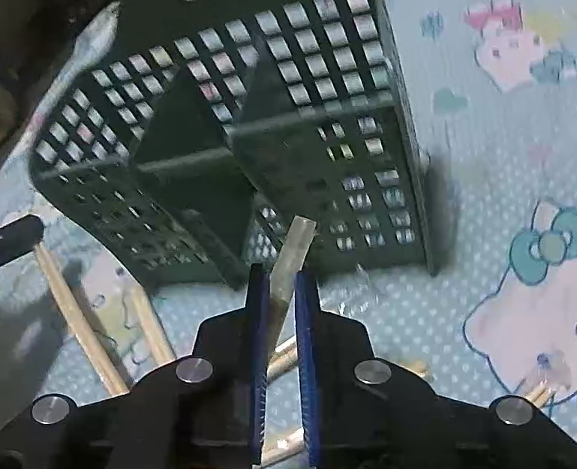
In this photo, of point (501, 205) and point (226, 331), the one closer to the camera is point (226, 331).
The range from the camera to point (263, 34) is 7.9in.
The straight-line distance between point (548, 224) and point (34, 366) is 12.7in.
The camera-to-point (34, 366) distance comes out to 10.7in.
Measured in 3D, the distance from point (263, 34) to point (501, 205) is 5.8in.
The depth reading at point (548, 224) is 8.0in.
